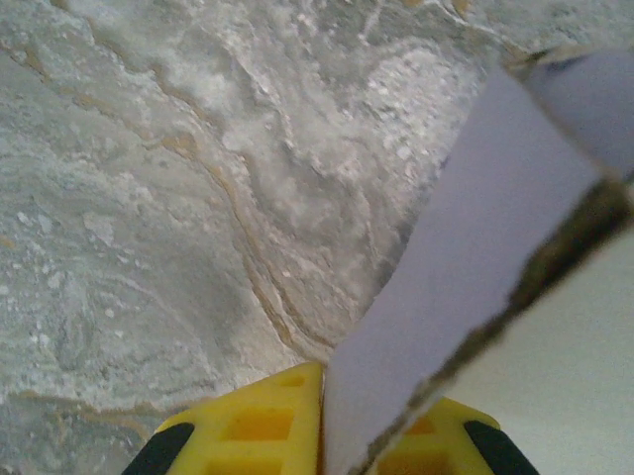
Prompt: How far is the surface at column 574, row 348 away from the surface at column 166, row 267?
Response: 0.137 meters

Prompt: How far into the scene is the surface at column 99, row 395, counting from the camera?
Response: 0.119 meters

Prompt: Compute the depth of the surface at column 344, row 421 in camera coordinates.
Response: 0.064 meters

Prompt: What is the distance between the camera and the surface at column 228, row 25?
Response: 0.110 meters

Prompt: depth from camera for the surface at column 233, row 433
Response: 0.066 meters

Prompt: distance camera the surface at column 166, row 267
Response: 0.116 meters

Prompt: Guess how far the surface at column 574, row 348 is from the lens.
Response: 0.132 meters

